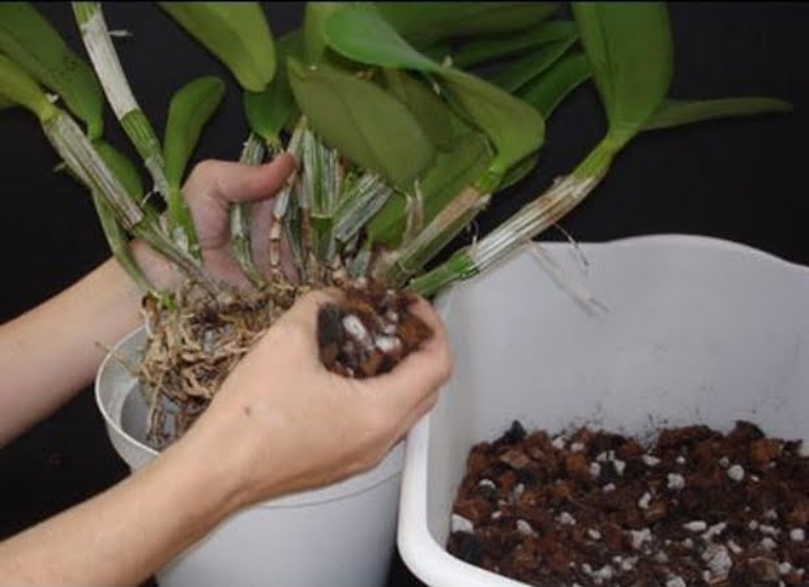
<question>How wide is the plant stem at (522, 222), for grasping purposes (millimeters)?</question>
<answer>Side to side, the width of the plant stem at (522, 222) is about 19 mm.</answer>
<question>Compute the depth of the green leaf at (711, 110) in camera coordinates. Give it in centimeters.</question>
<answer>The distance from the camera to the green leaf at (711, 110) is 97.0 cm.</answer>
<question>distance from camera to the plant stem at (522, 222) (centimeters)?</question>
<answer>The estimated depth of the plant stem at (522, 222) from the camera is 99.3 cm.</answer>
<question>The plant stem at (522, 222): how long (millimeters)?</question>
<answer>The longest side of the plant stem at (522, 222) is approximately 154 mm.</answer>
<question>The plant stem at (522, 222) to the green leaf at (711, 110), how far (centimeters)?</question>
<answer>The direct distance between the plant stem at (522, 222) and the green leaf at (711, 110) works out to 13.7 cm.</answer>
